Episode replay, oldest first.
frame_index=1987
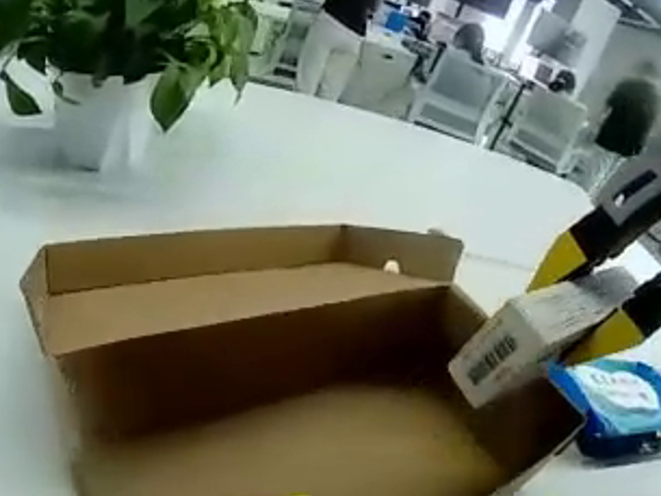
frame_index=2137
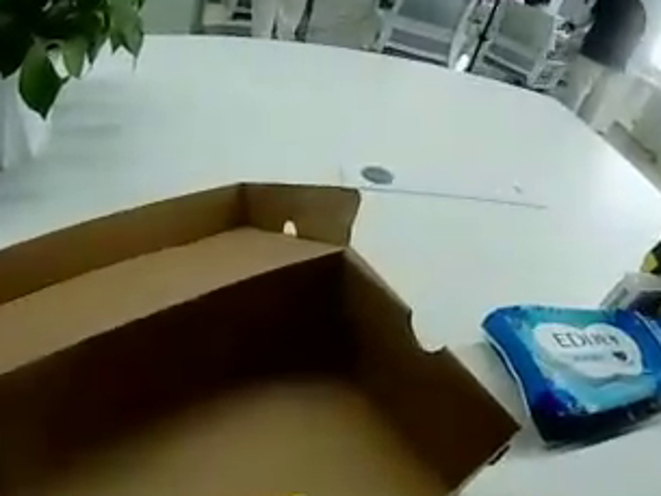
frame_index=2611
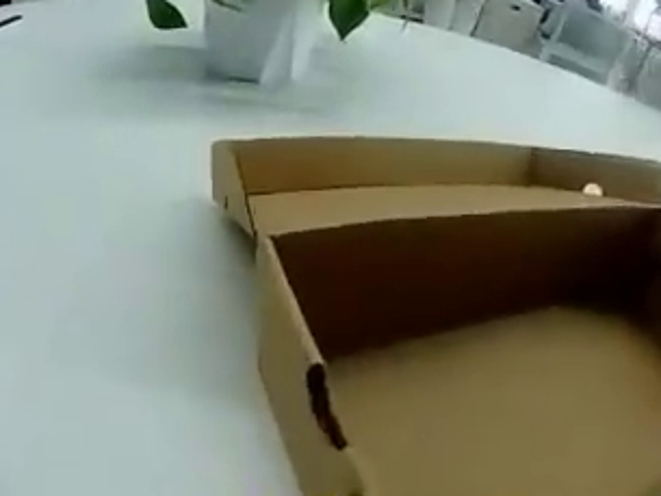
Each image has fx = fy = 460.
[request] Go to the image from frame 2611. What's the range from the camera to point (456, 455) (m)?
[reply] 0.199 metres
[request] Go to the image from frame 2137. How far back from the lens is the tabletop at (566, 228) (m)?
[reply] 0.553 metres
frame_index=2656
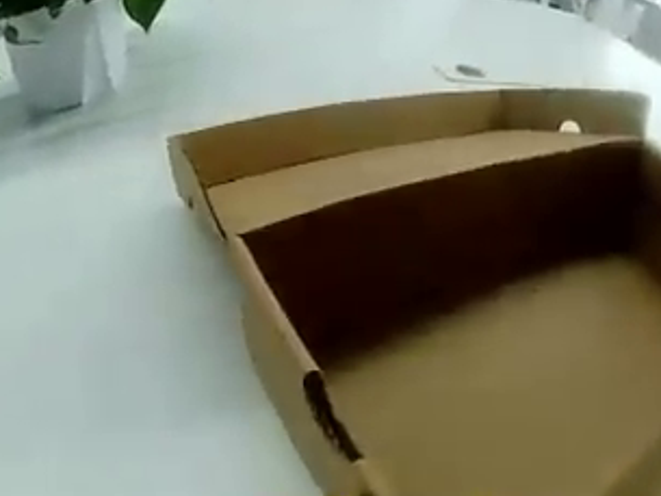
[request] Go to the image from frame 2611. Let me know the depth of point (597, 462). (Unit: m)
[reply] 0.198 metres
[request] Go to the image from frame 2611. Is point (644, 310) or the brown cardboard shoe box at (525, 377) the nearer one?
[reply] The brown cardboard shoe box at (525, 377)
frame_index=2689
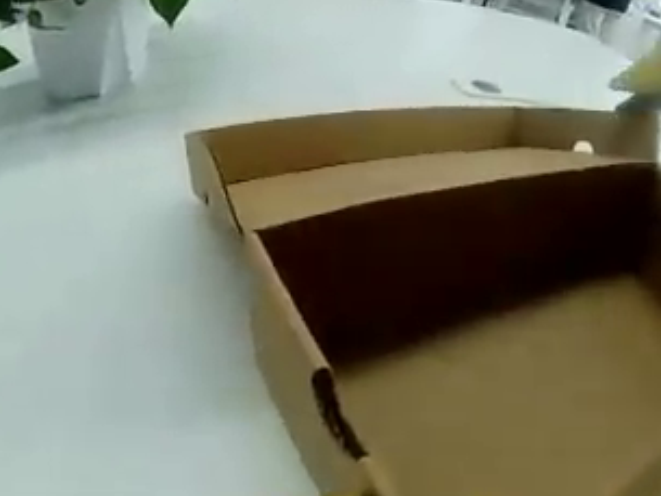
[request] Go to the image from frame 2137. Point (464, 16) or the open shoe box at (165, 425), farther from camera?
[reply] Point (464, 16)
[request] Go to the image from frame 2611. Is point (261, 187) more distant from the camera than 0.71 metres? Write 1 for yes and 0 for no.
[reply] 0
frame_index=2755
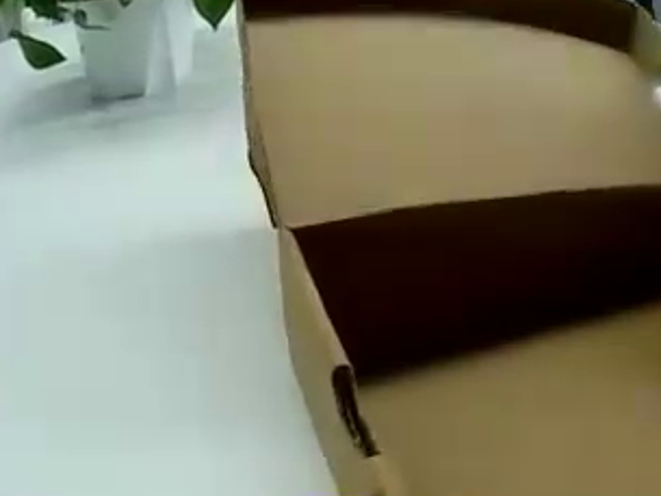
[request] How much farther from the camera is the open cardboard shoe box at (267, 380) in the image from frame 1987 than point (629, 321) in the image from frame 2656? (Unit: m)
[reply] 0.070 metres
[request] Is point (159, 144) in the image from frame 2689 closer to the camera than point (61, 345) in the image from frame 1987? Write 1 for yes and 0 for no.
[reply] 0
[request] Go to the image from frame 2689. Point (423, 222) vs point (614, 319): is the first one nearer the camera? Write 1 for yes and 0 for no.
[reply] 1
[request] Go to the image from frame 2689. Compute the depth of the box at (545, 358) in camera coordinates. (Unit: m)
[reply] 0.216 metres
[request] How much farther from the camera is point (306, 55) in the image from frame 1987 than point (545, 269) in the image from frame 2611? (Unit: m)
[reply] 2.350 metres
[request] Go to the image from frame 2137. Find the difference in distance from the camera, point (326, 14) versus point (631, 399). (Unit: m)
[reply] 2.320 metres
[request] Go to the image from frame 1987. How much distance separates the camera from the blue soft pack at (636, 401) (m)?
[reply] 0.349 metres
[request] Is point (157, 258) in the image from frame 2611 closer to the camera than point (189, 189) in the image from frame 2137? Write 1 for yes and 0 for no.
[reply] 1
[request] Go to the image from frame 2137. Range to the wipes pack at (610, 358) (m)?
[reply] 0.308 metres
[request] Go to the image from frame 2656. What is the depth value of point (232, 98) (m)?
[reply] 0.442 metres
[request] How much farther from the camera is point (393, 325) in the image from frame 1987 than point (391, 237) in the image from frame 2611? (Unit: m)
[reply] 0.137 metres
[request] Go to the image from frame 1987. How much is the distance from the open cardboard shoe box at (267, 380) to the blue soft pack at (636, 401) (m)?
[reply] 0.343 metres
